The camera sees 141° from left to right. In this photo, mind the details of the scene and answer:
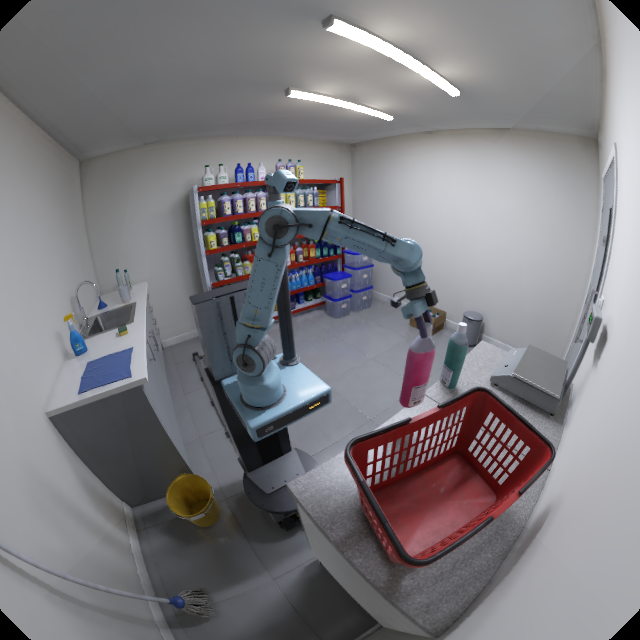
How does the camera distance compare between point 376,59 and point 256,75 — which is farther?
point 256,75

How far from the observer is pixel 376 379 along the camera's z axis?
2.329m

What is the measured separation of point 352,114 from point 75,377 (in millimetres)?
3129

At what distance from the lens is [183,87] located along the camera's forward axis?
3.488 ft

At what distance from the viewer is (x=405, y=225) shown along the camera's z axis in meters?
3.246

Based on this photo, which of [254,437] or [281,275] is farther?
[254,437]

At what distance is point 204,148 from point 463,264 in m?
3.373

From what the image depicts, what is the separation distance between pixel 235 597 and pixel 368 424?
150.8cm

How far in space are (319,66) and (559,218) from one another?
2437 mm

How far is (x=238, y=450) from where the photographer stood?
44.37 inches

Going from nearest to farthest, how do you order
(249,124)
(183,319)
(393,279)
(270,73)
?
(270,73), (249,124), (183,319), (393,279)

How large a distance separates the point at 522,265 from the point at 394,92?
207.4cm

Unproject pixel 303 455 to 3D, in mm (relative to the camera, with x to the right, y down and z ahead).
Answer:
(-95, 780, 1356)

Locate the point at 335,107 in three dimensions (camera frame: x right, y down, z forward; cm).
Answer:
(14.6, -199.6, 187.0)

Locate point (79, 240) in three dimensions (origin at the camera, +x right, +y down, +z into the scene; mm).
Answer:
(-2364, -781, 1691)

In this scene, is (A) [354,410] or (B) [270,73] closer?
(B) [270,73]

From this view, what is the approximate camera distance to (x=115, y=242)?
2191mm

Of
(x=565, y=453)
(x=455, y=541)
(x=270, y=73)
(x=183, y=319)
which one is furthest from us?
(x=183, y=319)

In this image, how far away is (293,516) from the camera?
119.2 centimetres

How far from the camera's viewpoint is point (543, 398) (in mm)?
704

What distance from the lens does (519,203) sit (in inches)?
75.13

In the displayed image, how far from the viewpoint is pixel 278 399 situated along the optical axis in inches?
33.01

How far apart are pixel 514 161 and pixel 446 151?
0.846 meters
